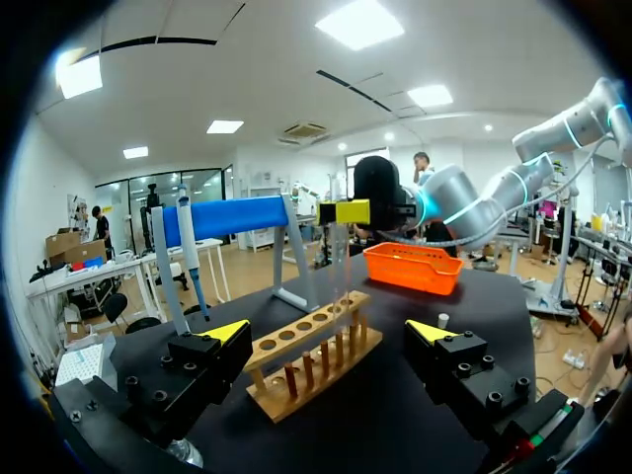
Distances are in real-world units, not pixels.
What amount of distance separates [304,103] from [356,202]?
337.1 cm

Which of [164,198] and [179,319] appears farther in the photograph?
[164,198]

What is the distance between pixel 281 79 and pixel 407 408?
9.734ft

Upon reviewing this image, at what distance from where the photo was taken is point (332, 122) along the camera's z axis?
3.667m

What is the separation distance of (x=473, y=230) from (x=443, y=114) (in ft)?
12.417

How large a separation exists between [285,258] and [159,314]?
2417 millimetres

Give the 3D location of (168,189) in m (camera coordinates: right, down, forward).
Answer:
(-4.185, -1.548, 4.236)

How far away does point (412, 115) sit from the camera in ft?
10.239

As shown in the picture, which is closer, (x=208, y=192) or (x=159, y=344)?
(x=159, y=344)

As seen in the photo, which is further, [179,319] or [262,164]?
[262,164]

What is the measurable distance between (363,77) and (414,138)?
9.566ft

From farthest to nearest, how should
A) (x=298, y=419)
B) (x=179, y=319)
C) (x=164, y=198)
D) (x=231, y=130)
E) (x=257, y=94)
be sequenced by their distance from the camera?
(x=164, y=198), (x=231, y=130), (x=257, y=94), (x=179, y=319), (x=298, y=419)

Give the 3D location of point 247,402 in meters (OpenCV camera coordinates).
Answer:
(-0.109, 0.214, 0.217)

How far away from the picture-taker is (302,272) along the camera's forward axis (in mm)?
467

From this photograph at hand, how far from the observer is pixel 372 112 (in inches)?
123.21

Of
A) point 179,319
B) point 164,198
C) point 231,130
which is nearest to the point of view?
point 179,319

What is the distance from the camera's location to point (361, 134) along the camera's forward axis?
421.9 cm

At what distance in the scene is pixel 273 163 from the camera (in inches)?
192.04

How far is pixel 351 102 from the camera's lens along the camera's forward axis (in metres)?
2.744

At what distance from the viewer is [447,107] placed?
2.529 metres

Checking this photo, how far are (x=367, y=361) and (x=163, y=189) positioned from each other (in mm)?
6067

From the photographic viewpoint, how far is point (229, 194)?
17.490ft

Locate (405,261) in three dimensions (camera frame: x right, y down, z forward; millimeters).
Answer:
(211, 37, 535)
